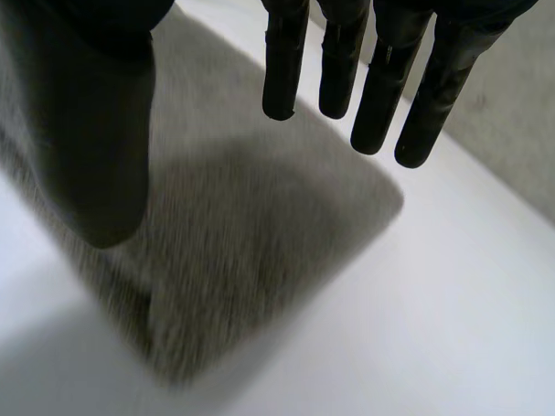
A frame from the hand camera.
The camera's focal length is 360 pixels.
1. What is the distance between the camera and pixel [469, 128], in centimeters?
About 61.2 centimeters from the camera.
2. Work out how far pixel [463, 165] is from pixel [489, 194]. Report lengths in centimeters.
They're about 6.1 centimeters apart.
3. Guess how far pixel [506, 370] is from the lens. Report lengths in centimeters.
Approximately 23.7 centimeters.
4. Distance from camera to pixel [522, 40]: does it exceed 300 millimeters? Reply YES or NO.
YES
